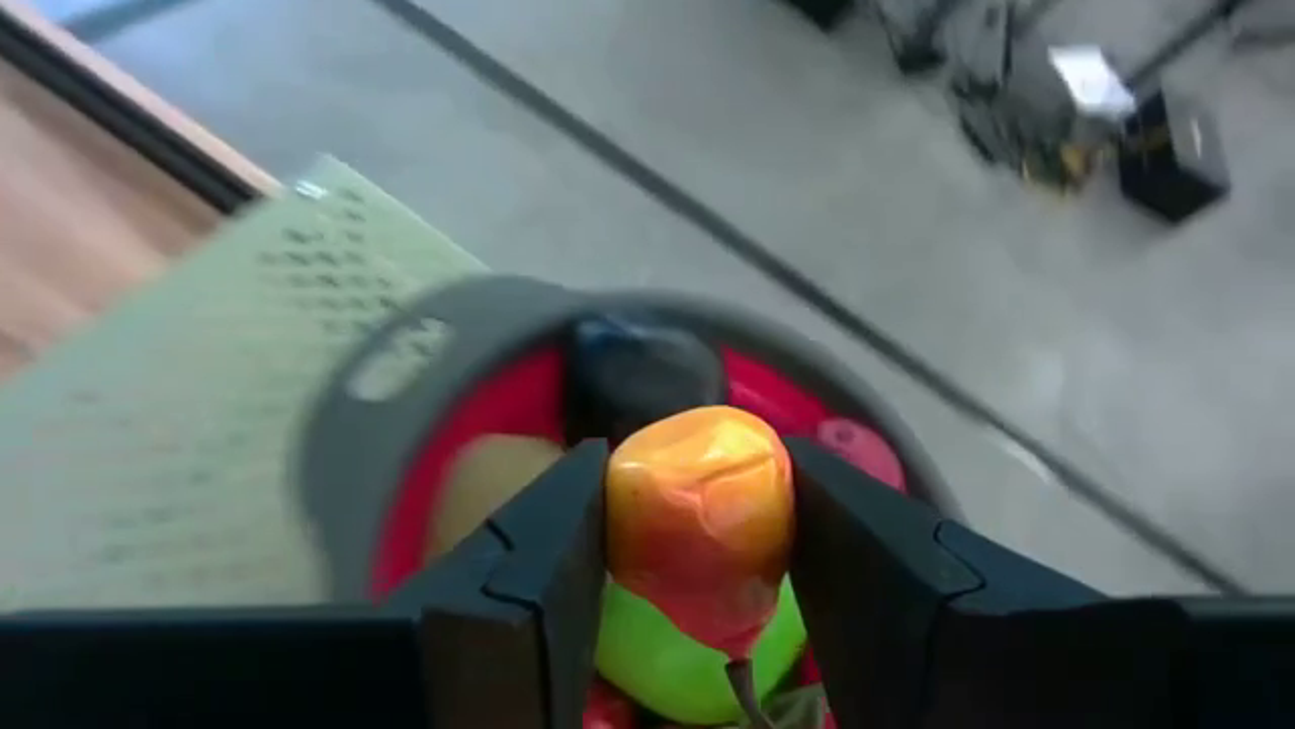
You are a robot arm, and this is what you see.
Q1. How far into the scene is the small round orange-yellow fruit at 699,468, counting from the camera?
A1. around 3.5 in

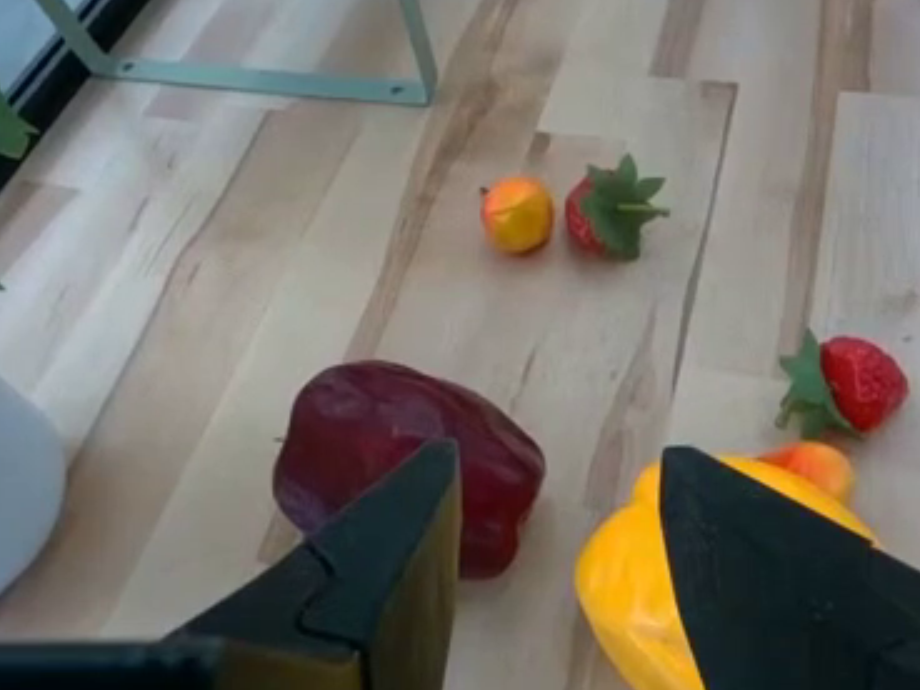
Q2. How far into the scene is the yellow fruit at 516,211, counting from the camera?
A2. around 12.8 in

